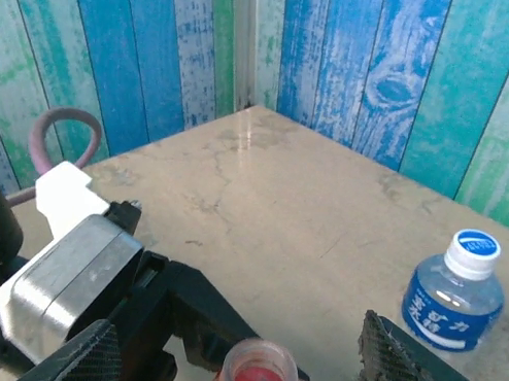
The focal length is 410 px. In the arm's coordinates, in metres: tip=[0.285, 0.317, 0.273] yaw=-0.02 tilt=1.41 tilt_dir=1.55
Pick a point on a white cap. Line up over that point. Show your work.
White cap: pixel (474, 250)
Going straight down, the gripper lands: below the picture
Error right in the picture ≈ 0.160 m
Error up in the picture ≈ 0.142 m
Picture right, in the arm's axes = (cos(yaw), sin(yaw)) = (cos(-0.02), sin(-0.02)) = (1.000, -0.020)
Picture up, in the arm's axes = (-sin(yaw), cos(yaw)) = (0.020, 1.000)
Move = error right × picture right + error up × picture up = 0.160 × (1.000, -0.020) + 0.142 × (0.020, 1.000) = (0.163, 0.139) m
Goal = tip + move = (0.285, 0.317) + (0.163, 0.139) = (0.448, 0.456) m
Distance to move = √(0.163² + 0.139²) = 0.214 m
Lined up already (within 0.02 m)? 0.214 ≥ 0.02, so no
